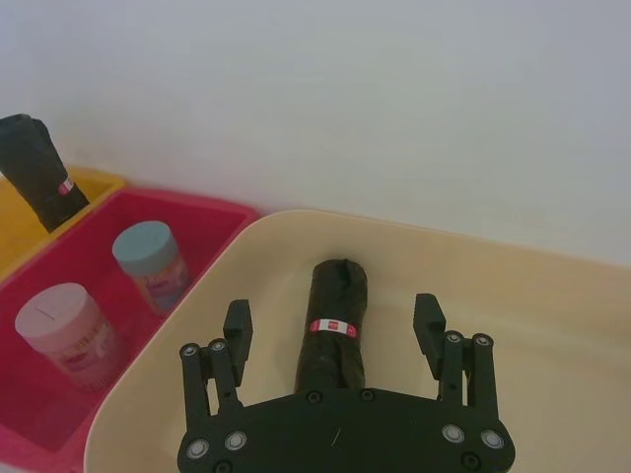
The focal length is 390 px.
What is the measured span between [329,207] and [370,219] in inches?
1.68

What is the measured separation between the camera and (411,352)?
0.312 metres

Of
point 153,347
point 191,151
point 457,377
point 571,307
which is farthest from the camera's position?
point 191,151

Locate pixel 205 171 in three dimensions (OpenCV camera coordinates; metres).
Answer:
(-0.111, -0.064, 0.386)

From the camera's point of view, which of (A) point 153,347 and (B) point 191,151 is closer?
(A) point 153,347

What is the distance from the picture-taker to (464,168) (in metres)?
0.275

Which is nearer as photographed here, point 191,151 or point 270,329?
point 270,329

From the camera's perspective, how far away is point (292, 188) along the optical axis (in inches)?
13.95

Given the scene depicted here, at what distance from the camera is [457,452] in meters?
0.096

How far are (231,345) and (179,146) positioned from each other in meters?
0.280

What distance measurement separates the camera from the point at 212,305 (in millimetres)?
304

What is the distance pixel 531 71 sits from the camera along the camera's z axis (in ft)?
0.712

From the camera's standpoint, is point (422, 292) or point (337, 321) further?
point (422, 292)

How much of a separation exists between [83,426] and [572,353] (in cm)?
33.5

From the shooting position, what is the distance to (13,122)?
344 mm

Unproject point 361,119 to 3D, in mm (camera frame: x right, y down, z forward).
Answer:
(32, -86, 285)

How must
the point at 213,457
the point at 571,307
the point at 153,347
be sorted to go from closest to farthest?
the point at 213,457 < the point at 153,347 < the point at 571,307

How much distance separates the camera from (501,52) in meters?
0.217

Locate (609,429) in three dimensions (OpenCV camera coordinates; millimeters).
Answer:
(192, 127, 252)

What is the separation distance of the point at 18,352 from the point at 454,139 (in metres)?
0.402

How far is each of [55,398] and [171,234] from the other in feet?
0.541

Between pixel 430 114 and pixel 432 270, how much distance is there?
13.1 centimetres

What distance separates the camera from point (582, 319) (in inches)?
11.52
